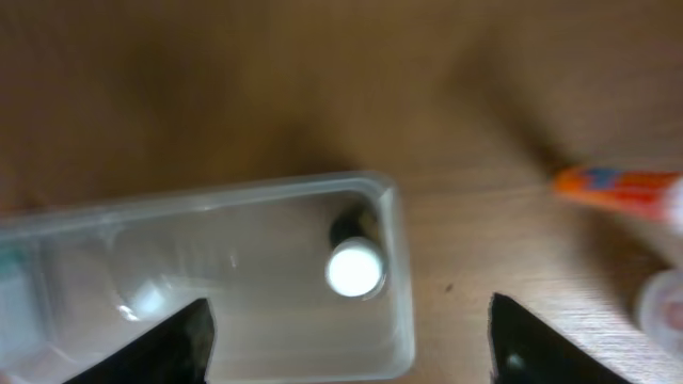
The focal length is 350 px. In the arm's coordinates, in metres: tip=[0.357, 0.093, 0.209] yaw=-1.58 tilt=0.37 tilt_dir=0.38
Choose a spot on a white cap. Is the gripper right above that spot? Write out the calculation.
White cap: pixel (354, 271)
Spot straight below the gripper: (376, 208)
Offset right in the picture: about -0.007 m
Offset up in the picture: about -0.021 m
Picture right, in the arm's axes = (cos(yaw), sin(yaw)) = (cos(-1.58), sin(-1.58)) = (-0.009, -1.000)
Picture up, in the arm's axes = (-sin(yaw), cos(yaw)) = (1.000, -0.009)
Move = offset right * picture right + offset up * picture up = -0.007 * (-0.009, -1.000) + (-0.021) * (1.000, -0.009) = (-0.021, 0.007) m
Target = tip + move = (0.357, 0.093) + (-0.021, 0.007) = (0.336, 0.100) m
Length of the move = sqrt((-0.021)^2 + 0.007^2) = 0.022 m
Lined up (within 0.02 m)? 0.022 >= 0.02, so no
